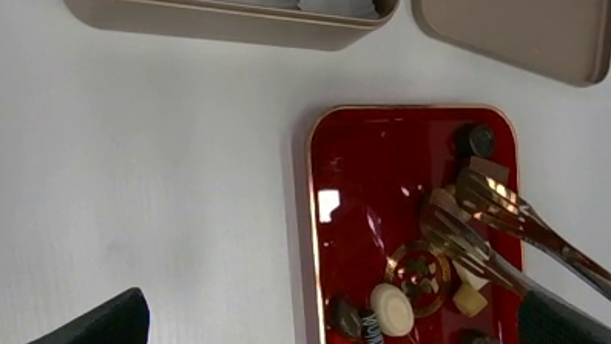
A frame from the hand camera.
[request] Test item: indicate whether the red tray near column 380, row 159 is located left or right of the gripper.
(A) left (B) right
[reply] B
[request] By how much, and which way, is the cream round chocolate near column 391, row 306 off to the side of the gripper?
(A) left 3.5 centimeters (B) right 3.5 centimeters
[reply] B
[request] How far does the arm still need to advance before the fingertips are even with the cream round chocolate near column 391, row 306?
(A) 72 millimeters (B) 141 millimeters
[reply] B
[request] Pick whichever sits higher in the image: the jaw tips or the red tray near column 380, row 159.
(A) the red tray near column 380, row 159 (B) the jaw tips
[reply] A
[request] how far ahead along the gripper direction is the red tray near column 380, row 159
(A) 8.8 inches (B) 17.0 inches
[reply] A
